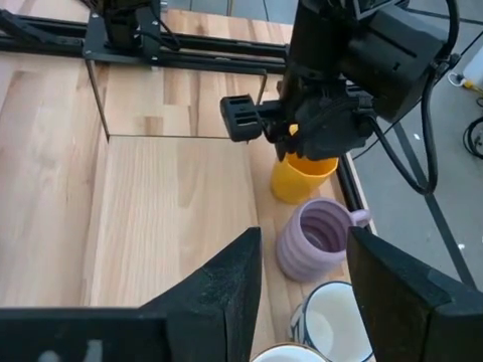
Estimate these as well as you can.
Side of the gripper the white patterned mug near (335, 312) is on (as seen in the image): right
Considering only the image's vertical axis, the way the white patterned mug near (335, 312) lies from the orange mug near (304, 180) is down.
